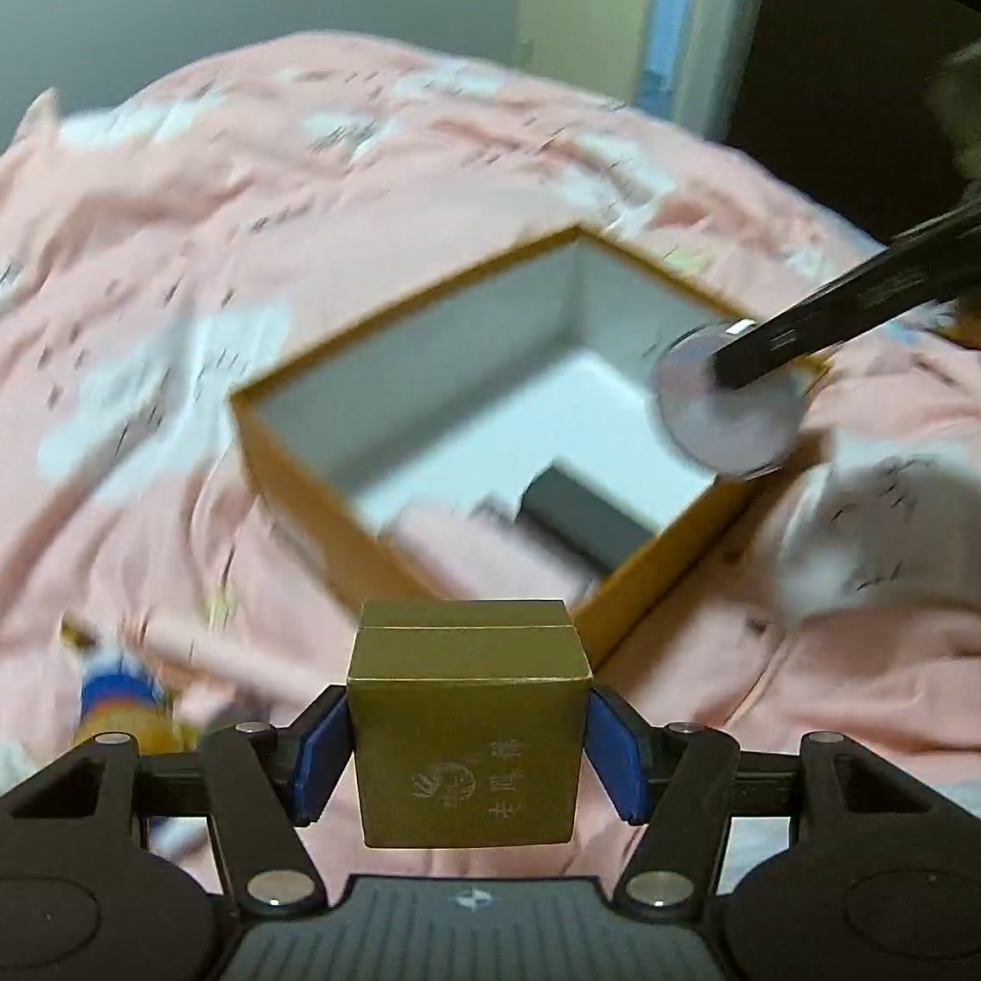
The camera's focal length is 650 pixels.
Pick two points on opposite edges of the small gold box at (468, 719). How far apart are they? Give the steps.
Real size ≈ 6.1 cm
Opposite edges: (468, 601), (468, 848)
Size in the image = 848 - 601 = 247 px
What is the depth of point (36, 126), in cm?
82.5
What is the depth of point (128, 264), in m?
0.579
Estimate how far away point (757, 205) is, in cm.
58.0
